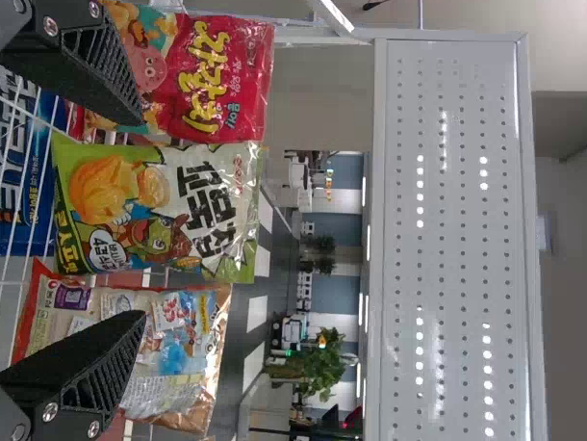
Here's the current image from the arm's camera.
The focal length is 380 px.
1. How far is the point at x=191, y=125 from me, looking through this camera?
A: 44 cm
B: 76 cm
A
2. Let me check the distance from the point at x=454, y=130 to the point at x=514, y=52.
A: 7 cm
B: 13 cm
B
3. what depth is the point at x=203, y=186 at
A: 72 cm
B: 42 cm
B
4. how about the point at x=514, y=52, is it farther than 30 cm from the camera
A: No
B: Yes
B
